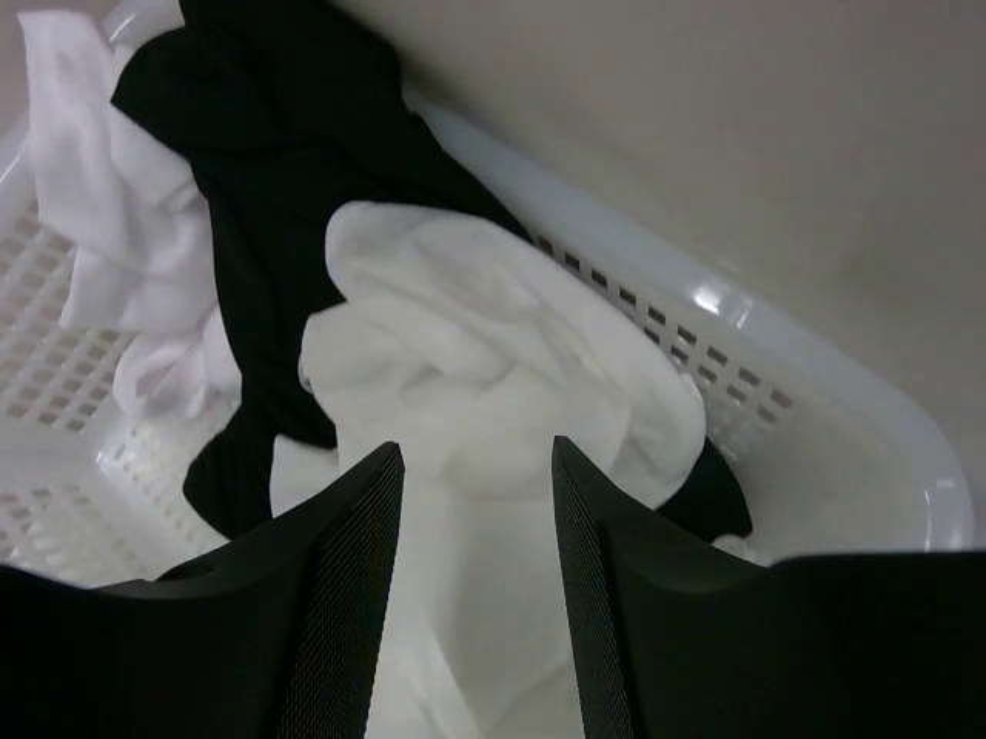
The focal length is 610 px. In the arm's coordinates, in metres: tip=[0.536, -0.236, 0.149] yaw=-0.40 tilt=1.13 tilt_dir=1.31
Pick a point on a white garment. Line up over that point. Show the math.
White garment: pixel (467, 353)
Going straight down, the gripper lands at: (512, 464)
Error right in the image ≈ -0.007 m
Error up in the image ≈ 0.030 m
Image right, in the arm's axes = (cos(yaw), sin(yaw)) = (cos(-0.40), sin(-0.40)) = (0.921, -0.389)
Image up, in the arm's axes = (-sin(yaw), cos(yaw)) = (0.389, 0.921)
Move = error right × image right + error up × image up = -0.007 × (0.921, -0.389) + 0.030 × (0.389, 0.921) = (0.005, 0.030) m
Goal = tip + move = (0.536, -0.236) + (0.005, 0.030) = (0.541, -0.206) m
Distance to move = √(0.005² + 0.030²) = 0.030 m
Lined up to begin with (within 0.02 m)? 0.030 ≥ 0.02, so no
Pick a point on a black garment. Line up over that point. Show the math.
Black garment: pixel (275, 96)
Going straight down, the gripper lands at: (512, 464)
Error right in the image ≈ -0.061 m
Error up in the image ≈ 0.110 m
Image right, in the arm's axes = (cos(yaw), sin(yaw)) = (cos(-0.40), sin(-0.40)) = (0.921, -0.389)
Image up, in the arm's axes = (-sin(yaw), cos(yaw)) = (0.389, 0.921)
Move = error right × image right + error up × image up = -0.061 × (0.921, -0.389) + 0.110 × (0.389, 0.921) = (-0.013, 0.125) m
Goal = tip + move = (0.536, -0.236) + (-0.013, 0.125) = (0.523, -0.111) m
Distance to move = √((-0.013)² + 0.125²) = 0.126 m
Lined up to begin with (within 0.02 m)? 0.126 ≥ 0.02, so no
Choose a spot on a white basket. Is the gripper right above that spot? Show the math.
White basket: pixel (843, 465)
Going straight down, the gripper lands at: (512, 464)
Error right in the image ≈ 0.091 m
Error up in the image ≈ -0.004 m
Image right, in the arm's axes = (cos(yaw), sin(yaw)) = (cos(-0.40), sin(-0.40)) = (0.921, -0.389)
Image up, in the arm's axes = (-sin(yaw), cos(yaw)) = (0.389, 0.921)
Move = error right × image right + error up × image up = 0.091 × (0.921, -0.389) + (-0.004) × (0.389, 0.921) = (0.082, -0.039) m
Goal = tip + move = (0.536, -0.236) + (0.082, -0.039) = (0.618, -0.275) m
Distance to move = √(0.082² + (-0.039)²) = 0.091 m
Lined up (within 0.02 m)? 0.091 ≥ 0.02, so no
